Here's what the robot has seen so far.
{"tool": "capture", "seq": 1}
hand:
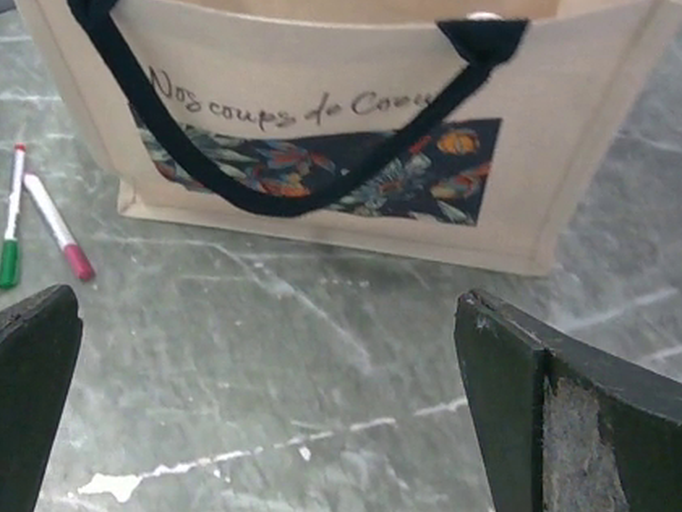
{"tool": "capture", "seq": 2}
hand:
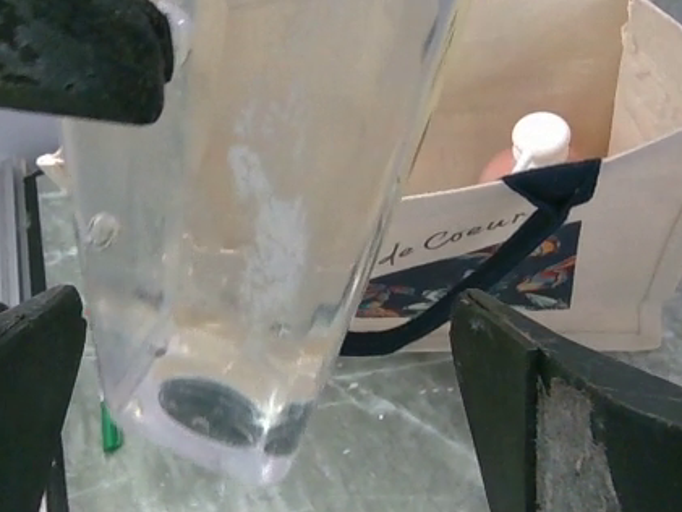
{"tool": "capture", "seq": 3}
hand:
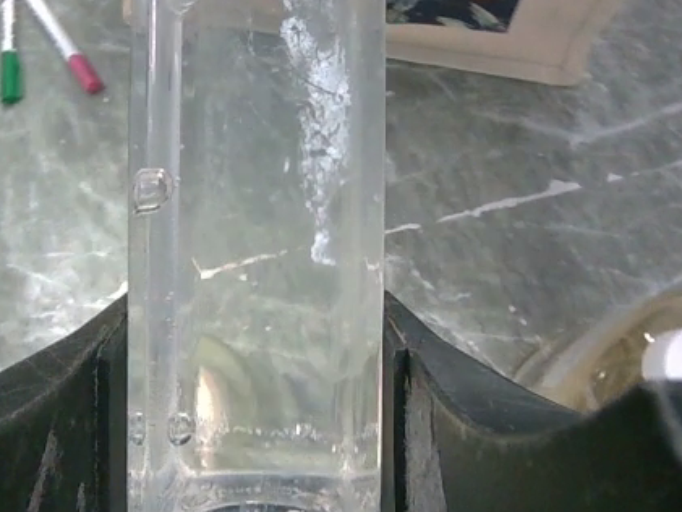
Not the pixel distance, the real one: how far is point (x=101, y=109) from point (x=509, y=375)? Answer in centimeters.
34.1 cm
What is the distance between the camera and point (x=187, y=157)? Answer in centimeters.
11.2 cm
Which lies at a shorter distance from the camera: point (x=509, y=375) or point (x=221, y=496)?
point (x=221, y=496)
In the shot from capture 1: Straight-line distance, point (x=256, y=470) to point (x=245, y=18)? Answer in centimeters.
29.0 cm
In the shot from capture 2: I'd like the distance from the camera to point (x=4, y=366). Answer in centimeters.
10.0 cm
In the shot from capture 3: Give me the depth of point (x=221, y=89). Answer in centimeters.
11.1 cm
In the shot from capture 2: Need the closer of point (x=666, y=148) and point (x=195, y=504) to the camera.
point (x=666, y=148)
